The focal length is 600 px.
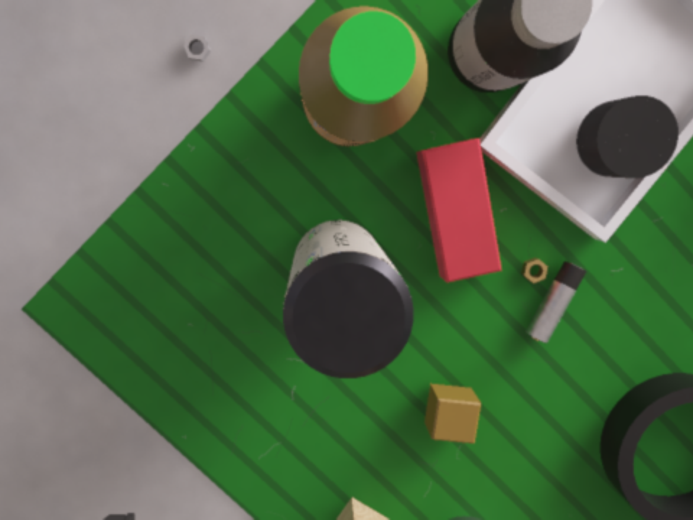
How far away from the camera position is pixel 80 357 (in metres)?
0.37

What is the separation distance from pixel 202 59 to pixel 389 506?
0.30 meters

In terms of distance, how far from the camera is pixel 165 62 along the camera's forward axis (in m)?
0.35

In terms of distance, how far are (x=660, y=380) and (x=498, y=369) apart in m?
0.10

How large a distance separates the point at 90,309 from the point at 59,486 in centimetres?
12.2

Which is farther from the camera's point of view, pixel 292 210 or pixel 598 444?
pixel 598 444

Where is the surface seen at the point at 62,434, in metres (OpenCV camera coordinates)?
(-0.183, 0.112, 0.381)

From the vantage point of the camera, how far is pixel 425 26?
35.1 centimetres

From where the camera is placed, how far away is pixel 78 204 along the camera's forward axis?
1.175 feet

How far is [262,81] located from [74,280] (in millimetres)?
168

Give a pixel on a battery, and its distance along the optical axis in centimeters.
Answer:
[556,302], 36.8 centimeters

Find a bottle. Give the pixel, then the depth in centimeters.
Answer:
(363, 74), 21.0 centimeters

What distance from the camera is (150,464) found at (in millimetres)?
387

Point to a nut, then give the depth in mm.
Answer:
(540,270), 375 mm

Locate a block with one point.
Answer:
(459, 210)

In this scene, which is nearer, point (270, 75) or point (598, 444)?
point (270, 75)

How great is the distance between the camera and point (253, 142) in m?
0.36

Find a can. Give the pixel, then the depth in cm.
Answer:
[345, 304], 23.8 cm

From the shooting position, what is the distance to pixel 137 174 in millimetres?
357

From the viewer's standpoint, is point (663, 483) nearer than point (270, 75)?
No

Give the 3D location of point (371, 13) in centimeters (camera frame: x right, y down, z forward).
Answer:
(0.9, -8.5, 20.7)

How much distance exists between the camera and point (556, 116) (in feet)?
1.18
